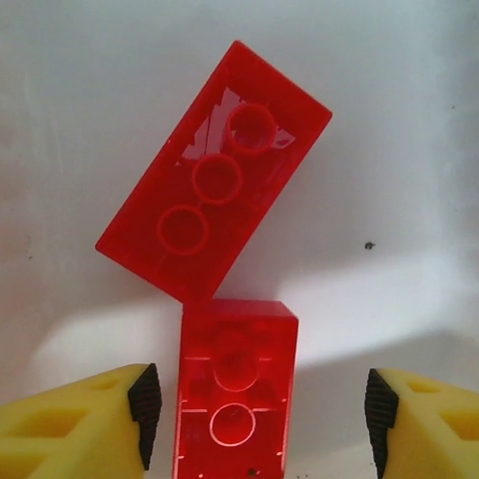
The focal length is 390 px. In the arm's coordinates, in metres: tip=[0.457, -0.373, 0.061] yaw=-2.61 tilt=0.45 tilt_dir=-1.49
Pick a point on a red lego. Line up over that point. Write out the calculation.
Red lego: pixel (242, 139)
Going straight down, the gripper lands at: (254, 369)
Offset right in the image ~ -0.003 m
Offset up in the image ~ 0.060 m
Image right, in the arm's axes = (cos(yaw), sin(yaw)) = (cos(-2.61), sin(-2.61)) = (-0.862, -0.507)
Image up, in the arm's axes = (-sin(yaw), cos(yaw)) = (0.507, -0.862)
Move = offset right * image right + offset up * image up = -0.003 * (-0.862, -0.507) + 0.060 * (0.507, -0.862) = (0.033, -0.050) m
Goal = tip + move = (0.457, -0.373) + (0.033, -0.050) = (0.490, -0.423) m
Distance to move = sqrt(0.033**2 + (-0.050)**2) = 0.060 m
Lined up before moving (within 0.02 m)? 0.060 >= 0.02, so no
